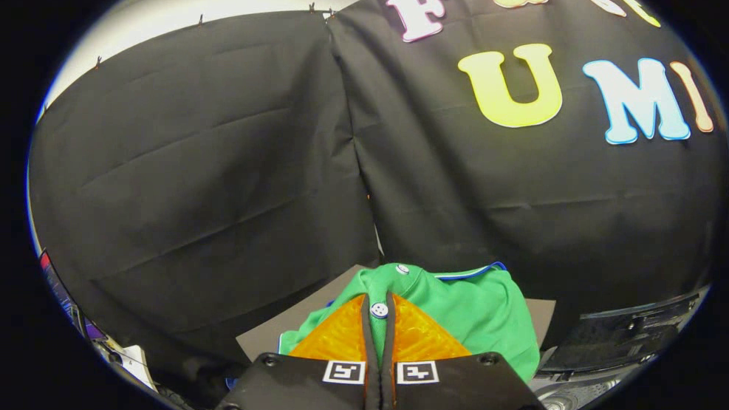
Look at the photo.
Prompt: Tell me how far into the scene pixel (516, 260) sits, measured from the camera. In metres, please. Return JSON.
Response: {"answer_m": 0.708}

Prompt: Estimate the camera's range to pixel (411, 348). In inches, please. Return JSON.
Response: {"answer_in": 3.2}

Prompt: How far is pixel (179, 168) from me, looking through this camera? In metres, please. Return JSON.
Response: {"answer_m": 0.559}

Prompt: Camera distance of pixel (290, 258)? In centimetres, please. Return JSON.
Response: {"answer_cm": 78.5}

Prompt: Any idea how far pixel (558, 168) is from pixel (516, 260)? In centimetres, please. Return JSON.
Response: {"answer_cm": 39.3}

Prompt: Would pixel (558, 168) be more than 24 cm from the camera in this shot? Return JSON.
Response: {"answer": true}

